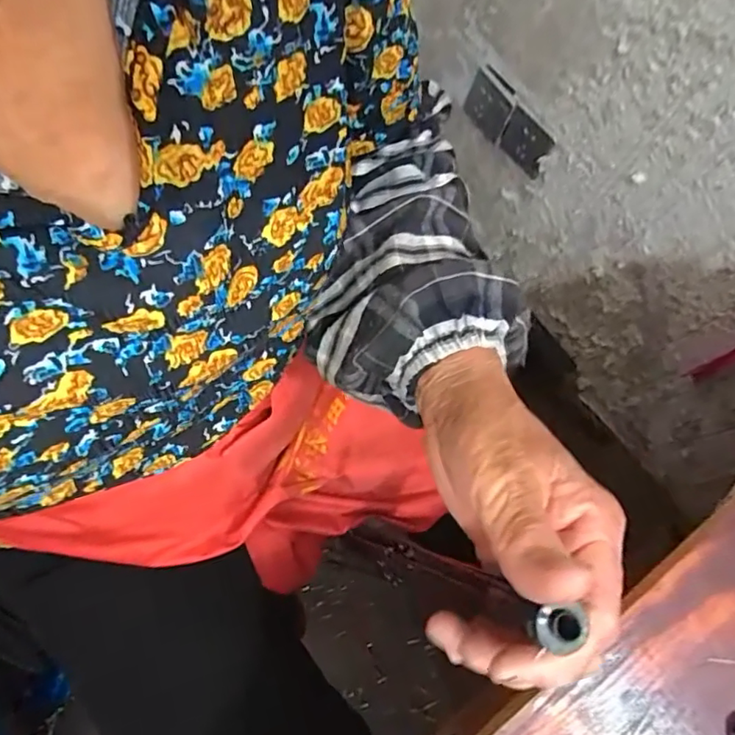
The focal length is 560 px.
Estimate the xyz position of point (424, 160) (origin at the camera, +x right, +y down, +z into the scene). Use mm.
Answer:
(32, -119, 328)

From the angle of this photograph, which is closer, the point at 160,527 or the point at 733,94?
the point at 160,527

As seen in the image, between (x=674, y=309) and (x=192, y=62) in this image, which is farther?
(x=674, y=309)

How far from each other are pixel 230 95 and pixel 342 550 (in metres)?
0.561

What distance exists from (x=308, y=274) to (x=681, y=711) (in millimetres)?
295

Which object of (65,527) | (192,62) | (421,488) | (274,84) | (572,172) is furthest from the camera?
(572,172)

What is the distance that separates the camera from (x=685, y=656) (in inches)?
11.77

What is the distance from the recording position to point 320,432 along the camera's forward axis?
18.84 inches

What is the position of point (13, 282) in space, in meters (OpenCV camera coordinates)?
(-0.114, -0.027, 0.173)

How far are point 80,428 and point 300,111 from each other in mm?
160

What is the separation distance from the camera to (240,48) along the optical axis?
0.621 feet

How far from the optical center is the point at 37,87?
0.155 metres

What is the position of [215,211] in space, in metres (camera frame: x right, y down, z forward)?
(-0.058, -0.058, 0.209)

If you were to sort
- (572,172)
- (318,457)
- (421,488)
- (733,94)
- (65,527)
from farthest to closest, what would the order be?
(572,172) > (733,94) > (421,488) > (318,457) > (65,527)

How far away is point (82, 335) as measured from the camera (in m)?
0.205

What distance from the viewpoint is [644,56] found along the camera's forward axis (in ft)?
2.249

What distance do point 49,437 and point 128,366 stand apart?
0.043 m

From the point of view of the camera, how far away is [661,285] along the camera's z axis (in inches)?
34.24

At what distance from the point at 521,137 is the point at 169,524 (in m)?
0.810

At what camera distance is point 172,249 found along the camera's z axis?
0.685ft

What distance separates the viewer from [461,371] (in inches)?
10.61

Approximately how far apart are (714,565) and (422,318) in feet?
0.714

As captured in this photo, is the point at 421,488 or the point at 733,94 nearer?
the point at 421,488
